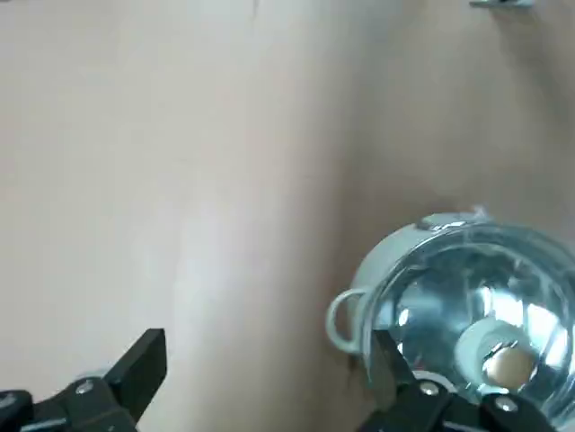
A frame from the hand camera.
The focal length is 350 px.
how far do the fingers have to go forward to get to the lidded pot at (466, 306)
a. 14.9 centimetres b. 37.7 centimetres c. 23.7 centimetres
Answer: c
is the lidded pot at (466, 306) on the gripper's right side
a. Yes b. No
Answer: a
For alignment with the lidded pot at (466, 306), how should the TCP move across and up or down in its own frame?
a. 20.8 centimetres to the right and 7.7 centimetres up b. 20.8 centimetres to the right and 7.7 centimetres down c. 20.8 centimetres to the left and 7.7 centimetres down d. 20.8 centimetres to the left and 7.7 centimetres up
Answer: b
